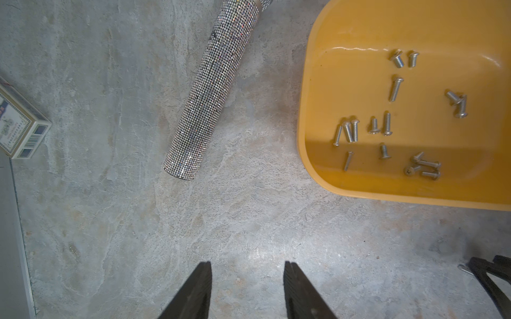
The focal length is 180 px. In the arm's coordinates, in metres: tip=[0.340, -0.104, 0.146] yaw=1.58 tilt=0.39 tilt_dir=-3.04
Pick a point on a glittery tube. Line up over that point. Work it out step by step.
Glittery tube: at (238, 17)
Where the gripper would land: (253, 198)
Gap right in the picture ≈ -0.013 m
Gap up in the picture ≈ 0.178 m
Picture right, in the arm's axes = (cos(yaw), sin(yaw)) = (cos(1.58), sin(1.58)) = (-0.009, 1.000)
Picture up, in the arm's axes = (-sin(yaw), cos(yaw)) = (-1.000, -0.009)
Move = gap right · picture right + gap up · picture up = -0.013 · (-0.009, 1.000) + 0.178 · (-1.000, -0.009) = (-0.178, -0.015) m
Goal = tip + move = (0.340, -0.104) + (-0.178, -0.015) = (0.162, -0.119) m
Distance to move = √((-0.178)² + (-0.015)²) = 0.179 m
Lined up already (within 0.02 m)? 0.179 ≥ 0.02, so no
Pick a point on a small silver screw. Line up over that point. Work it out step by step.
Small silver screw: at (396, 58)
Where the gripper would land: (253, 198)
Gap right in the picture ≈ 0.156 m
Gap up in the picture ≈ 0.153 m
Picture right, in the arm's axes = (cos(yaw), sin(yaw)) = (cos(1.58), sin(1.58)) = (-0.009, 1.000)
Picture up, in the arm's axes = (-sin(yaw), cos(yaw)) = (-1.000, -0.009)
Move = gap right · picture right + gap up · picture up = 0.156 · (-0.009, 1.000) + 0.153 · (-1.000, -0.009) = (-0.154, 0.155) m
Goal = tip + move = (0.340, -0.104) + (-0.154, 0.155) = (0.186, 0.051) m
Distance to move = √((-0.154)² + 0.155²) = 0.218 m
Lined up already (within 0.02 m)? 0.218 ≥ 0.02, so no
